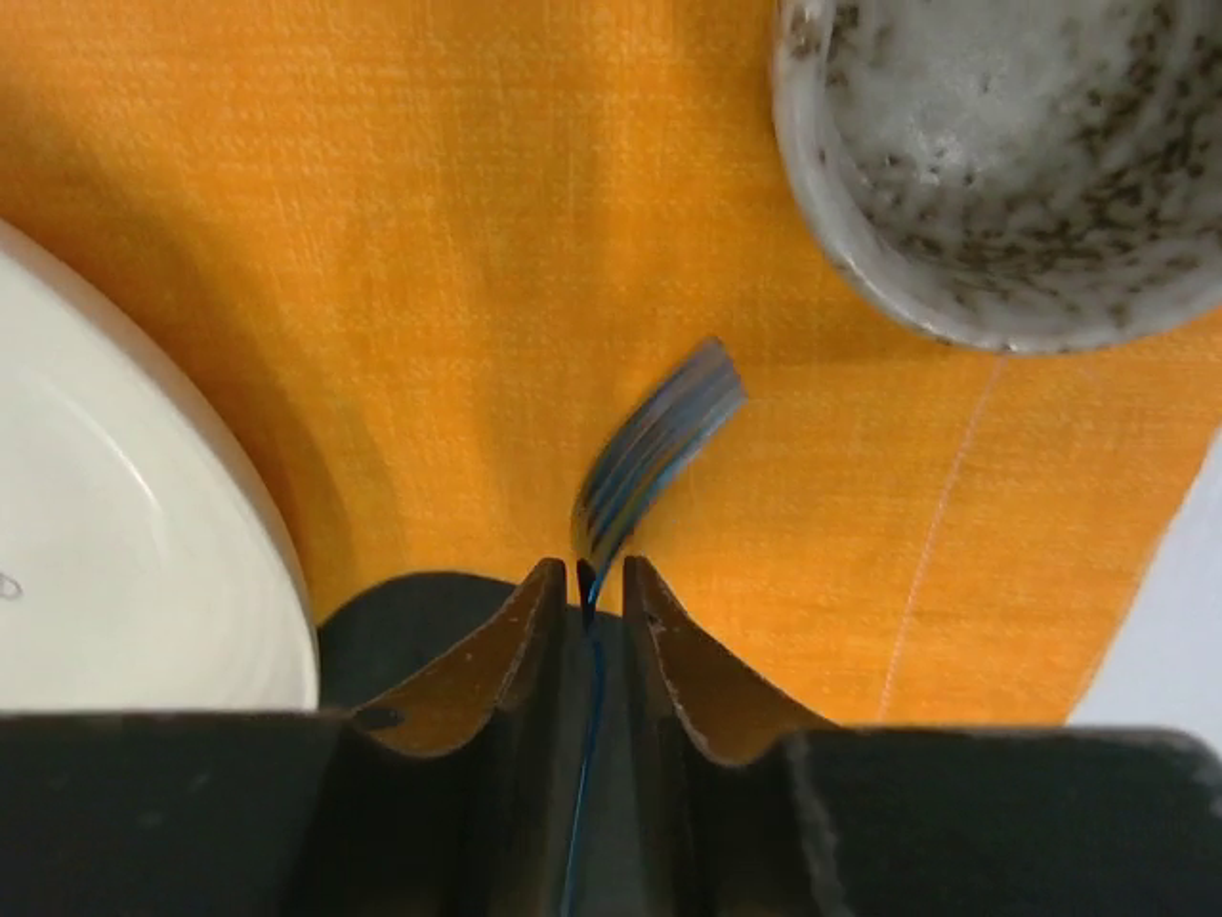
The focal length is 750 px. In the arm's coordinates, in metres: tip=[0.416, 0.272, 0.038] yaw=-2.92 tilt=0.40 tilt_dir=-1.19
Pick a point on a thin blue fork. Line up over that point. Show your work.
Thin blue fork: pixel (657, 449)
Spot straight below the gripper: (595, 544)
Offset right in the picture ~ 0.012 m
Offset up in the picture ~ 0.022 m
Picture right, in the arm's axes = (cos(yaw), sin(yaw)) = (cos(-2.92), sin(-2.92)) = (-0.976, -0.220)
Picture up, in the arm's axes = (-sin(yaw), cos(yaw)) = (0.220, -0.976)
Move = offset right * picture right + offset up * picture up = 0.012 * (-0.976, -0.220) + 0.022 * (0.220, -0.976) = (-0.007, -0.024) m
Target = tip + move = (0.416, 0.272) + (-0.007, -0.024) = (0.409, 0.248) m
Length of the move = sqrt((-0.007)**2 + (-0.024)**2) = 0.025 m
Lined up before the move (within 0.02 m)? 0.025 >= 0.02, so no
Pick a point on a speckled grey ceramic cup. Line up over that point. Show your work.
Speckled grey ceramic cup: pixel (1012, 153)
Spot straight below the gripper: (595, 544)
Offset right in the picture ~ 0.065 m
Offset up in the picture ~ 0.076 m
Picture right, in the arm's axes = (cos(yaw), sin(yaw)) = (cos(-2.92), sin(-2.92)) = (-0.976, -0.220)
Picture up, in the arm's axes = (-sin(yaw), cos(yaw)) = (0.220, -0.976)
Move = offset right * picture right + offset up * picture up = 0.065 * (-0.976, -0.220) + 0.076 * (0.220, -0.976) = (-0.047, -0.088) m
Target = tip + move = (0.416, 0.272) + (-0.047, -0.088) = (0.369, 0.184) m
Length of the move = sqrt((-0.047)**2 + (-0.088)**2) = 0.100 m
Lined up before the move (within 0.02 m)? 0.100 >= 0.02, so no
